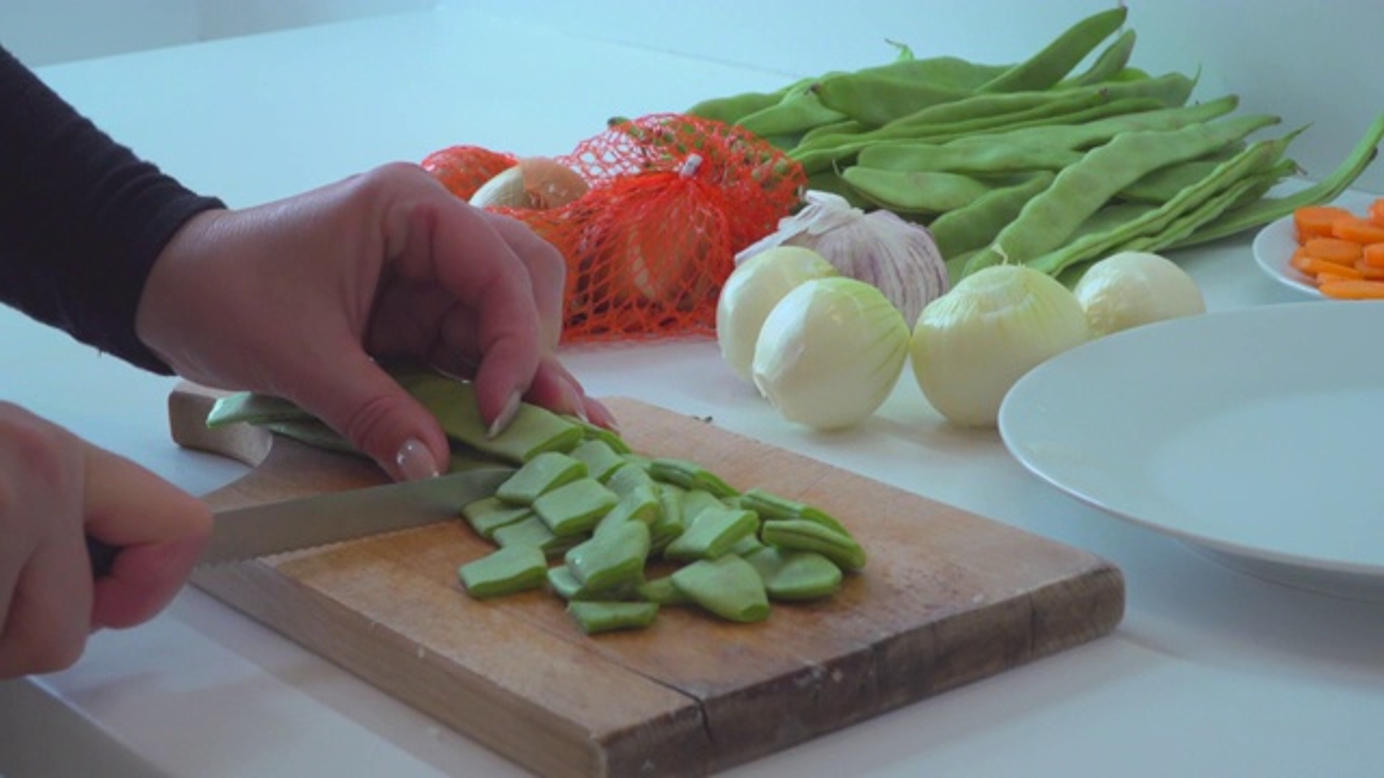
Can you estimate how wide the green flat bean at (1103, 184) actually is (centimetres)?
2.0

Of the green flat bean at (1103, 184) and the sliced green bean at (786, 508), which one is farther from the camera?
green flat bean

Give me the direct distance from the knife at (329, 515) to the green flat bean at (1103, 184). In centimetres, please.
41.6

